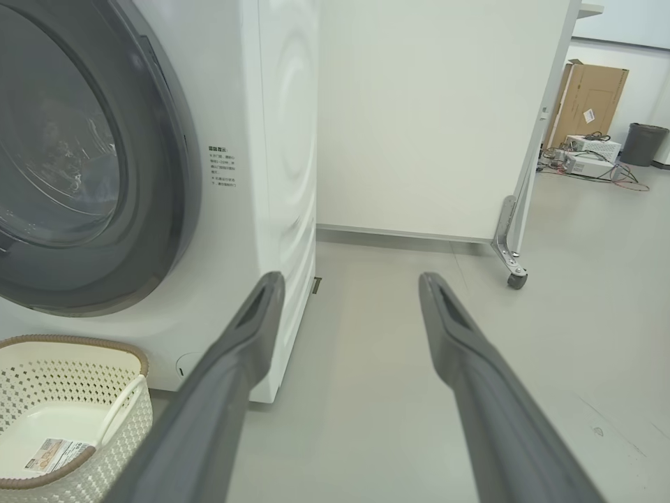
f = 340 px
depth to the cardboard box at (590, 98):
279.8 cm.
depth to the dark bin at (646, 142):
271.2 cm.
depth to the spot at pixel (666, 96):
277.0 cm.
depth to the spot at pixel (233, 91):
38.3 cm.
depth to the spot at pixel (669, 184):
232.0 cm.
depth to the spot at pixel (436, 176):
106.2 cm.
